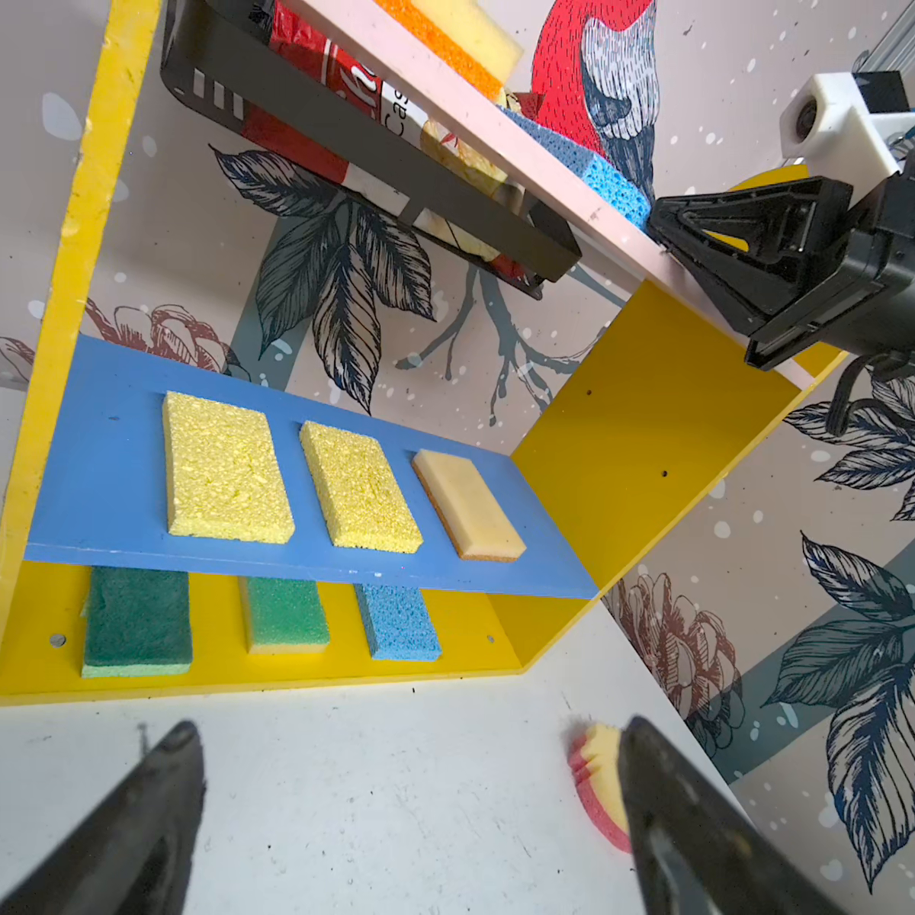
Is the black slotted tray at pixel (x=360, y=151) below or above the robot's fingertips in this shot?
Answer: Above
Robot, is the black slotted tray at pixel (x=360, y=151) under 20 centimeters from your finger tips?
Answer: No
